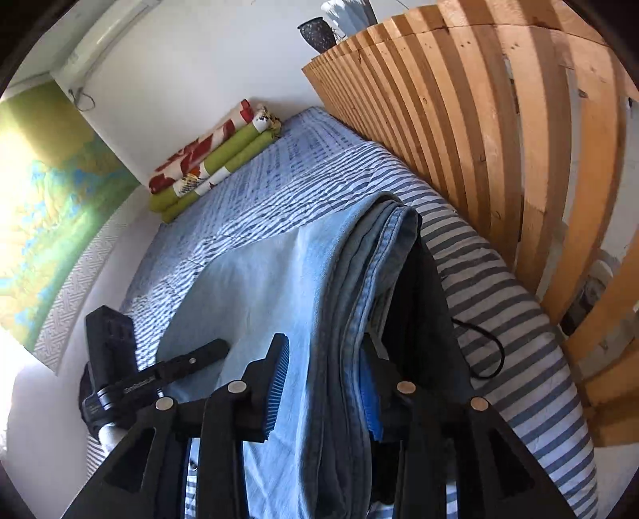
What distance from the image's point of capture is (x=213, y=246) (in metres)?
0.630

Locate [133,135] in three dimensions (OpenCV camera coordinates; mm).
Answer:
(-1299, -990, 1138)

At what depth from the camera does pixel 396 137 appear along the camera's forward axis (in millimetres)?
411

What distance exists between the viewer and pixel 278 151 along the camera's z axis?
0.920m

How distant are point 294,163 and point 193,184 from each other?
0.740 meters

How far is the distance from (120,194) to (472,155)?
1.806 metres

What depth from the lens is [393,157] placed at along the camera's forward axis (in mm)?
468

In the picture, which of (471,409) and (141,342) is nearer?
(471,409)

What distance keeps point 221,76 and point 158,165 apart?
2.473 ft

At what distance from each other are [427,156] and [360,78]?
0.211 m

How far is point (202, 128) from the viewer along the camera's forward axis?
1275 millimetres

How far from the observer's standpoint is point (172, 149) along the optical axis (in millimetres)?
1306

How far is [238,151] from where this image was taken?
3.519ft

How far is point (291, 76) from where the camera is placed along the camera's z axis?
114.5 centimetres

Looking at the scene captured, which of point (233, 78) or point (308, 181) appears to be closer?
point (308, 181)

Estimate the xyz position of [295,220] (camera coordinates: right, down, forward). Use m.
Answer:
(-0.050, -0.115, 0.493)

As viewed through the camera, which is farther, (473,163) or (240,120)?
(240,120)

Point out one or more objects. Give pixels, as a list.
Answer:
- black cable (502,352)
- pants (260,288)
